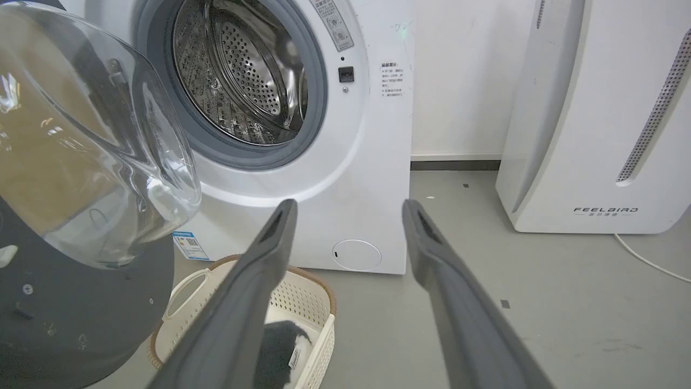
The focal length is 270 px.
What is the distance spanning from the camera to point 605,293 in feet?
1.801

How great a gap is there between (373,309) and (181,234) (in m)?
0.508

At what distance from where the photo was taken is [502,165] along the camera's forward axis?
0.774 meters

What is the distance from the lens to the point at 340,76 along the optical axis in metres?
0.395

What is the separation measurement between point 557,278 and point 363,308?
453 millimetres

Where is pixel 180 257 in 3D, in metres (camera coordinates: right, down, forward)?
(-0.491, 0.199, 0.783)

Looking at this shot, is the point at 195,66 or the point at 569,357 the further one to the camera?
the point at 195,66

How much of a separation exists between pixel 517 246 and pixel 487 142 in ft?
1.245

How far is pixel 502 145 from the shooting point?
2.957 ft

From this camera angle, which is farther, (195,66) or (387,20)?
(195,66)

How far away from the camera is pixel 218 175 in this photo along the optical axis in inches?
21.78

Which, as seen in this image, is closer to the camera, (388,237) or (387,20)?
(387,20)

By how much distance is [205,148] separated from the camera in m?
0.522

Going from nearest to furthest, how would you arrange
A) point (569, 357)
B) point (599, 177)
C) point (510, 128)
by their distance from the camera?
point (569, 357) < point (599, 177) < point (510, 128)

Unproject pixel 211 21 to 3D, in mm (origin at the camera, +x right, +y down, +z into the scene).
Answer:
(-337, -429, 661)

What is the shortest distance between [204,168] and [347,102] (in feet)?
1.094

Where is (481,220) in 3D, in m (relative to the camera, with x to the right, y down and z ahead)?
(0.401, 0.086, 0.775)

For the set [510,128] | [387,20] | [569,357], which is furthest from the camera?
[510,128]

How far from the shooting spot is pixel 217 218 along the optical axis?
1.987ft

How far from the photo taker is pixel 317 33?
1.208 feet

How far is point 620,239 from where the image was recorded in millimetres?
648

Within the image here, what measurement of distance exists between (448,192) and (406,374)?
58.9cm

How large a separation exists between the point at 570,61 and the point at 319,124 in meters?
0.476
